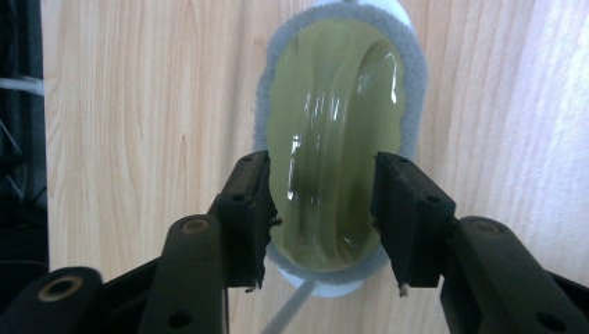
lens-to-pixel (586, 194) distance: 14.1 cm
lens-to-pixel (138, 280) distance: 6.3 cm
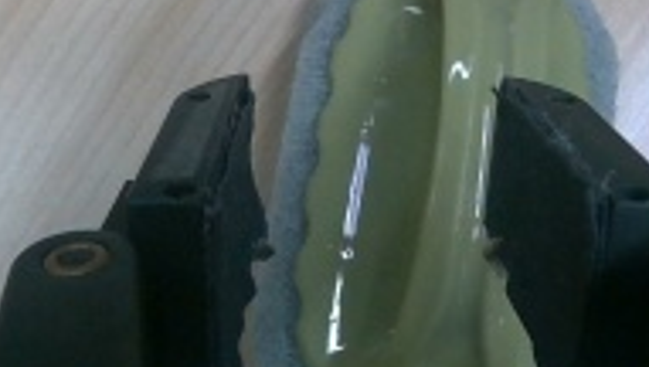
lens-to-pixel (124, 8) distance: 20.3 cm
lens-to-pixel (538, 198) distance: 9.2 cm
